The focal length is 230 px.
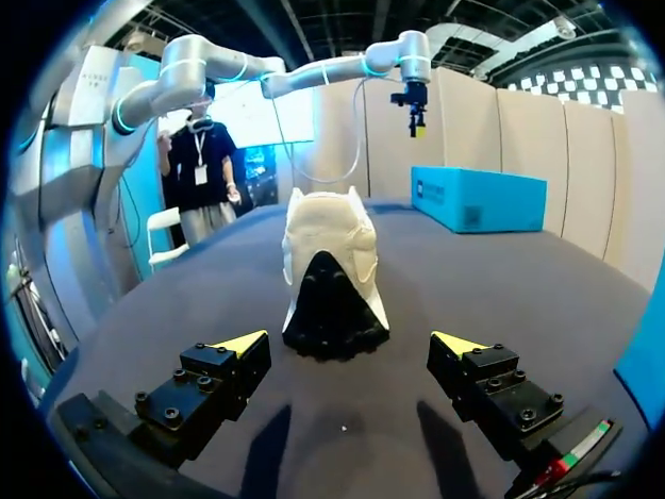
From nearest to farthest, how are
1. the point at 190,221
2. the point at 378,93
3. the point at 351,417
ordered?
the point at 351,417, the point at 190,221, the point at 378,93

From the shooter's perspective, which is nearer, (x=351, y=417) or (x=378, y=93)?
(x=351, y=417)

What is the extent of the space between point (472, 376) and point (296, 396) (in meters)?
0.121

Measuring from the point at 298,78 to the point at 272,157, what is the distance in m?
1.693

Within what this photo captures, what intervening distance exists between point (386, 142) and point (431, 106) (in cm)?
52.7

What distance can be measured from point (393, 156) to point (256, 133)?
1.204 m

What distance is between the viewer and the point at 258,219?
71.9 cm

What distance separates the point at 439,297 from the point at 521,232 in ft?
1.318

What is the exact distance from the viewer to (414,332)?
0.594ft

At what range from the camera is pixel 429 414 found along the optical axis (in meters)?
0.104

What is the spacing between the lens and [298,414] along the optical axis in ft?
0.384

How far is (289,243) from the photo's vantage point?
0.528 ft

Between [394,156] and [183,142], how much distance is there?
65.11 inches

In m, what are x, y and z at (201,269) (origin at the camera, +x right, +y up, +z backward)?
(-0.241, -0.035, -0.360)

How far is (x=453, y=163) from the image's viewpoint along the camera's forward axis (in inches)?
64.08

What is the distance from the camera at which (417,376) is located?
0.447 ft

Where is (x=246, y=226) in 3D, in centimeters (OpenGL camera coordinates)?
(-26.7, 7.3, -65.5)

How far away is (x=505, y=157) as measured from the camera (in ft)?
5.458

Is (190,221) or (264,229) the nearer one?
(264,229)

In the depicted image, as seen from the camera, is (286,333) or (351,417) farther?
(286,333)

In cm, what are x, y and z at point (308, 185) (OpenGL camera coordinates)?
(-24.7, 63.1, -214.9)

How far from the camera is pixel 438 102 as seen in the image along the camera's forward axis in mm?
1446

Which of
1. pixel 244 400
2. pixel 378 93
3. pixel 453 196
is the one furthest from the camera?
pixel 378 93
